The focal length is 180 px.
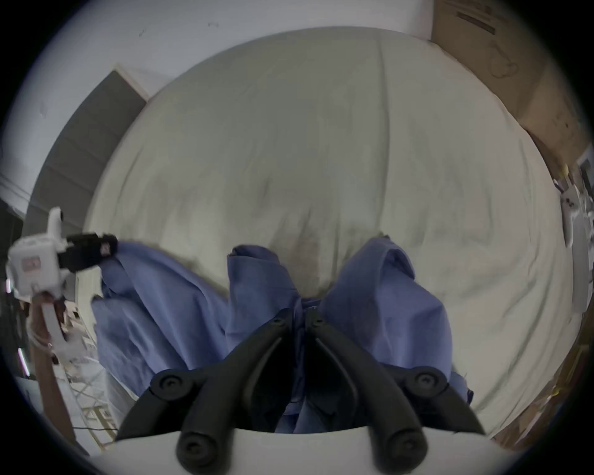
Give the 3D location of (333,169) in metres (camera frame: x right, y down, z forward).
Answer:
(0.032, -0.058, 0.142)

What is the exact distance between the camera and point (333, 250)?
126mm

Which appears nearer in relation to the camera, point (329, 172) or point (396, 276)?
point (396, 276)

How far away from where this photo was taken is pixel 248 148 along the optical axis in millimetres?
171

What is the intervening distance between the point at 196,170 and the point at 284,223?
141mm

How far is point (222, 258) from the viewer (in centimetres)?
14.5

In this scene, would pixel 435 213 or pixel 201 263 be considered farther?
pixel 201 263

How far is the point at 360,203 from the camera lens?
13.0 centimetres

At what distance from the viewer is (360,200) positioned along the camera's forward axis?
0.427 ft

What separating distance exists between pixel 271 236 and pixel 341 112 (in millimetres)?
156

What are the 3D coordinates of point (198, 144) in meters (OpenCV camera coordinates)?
(-0.138, -0.131, 0.200)

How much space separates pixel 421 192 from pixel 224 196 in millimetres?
180

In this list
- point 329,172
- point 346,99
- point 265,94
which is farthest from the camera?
point 265,94

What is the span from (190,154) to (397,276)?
277 millimetres

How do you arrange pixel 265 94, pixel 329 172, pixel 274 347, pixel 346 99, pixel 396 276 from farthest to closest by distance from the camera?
pixel 265 94 → pixel 346 99 → pixel 329 172 → pixel 396 276 → pixel 274 347

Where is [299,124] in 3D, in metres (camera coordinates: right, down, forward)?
(0.003, -0.123, 0.165)

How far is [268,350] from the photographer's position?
0.219 ft

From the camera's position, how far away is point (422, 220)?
0.115 metres

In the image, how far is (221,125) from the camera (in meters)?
0.199

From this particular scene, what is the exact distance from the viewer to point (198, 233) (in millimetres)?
159

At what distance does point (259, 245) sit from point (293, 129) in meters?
0.126

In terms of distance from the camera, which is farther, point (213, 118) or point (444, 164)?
point (213, 118)
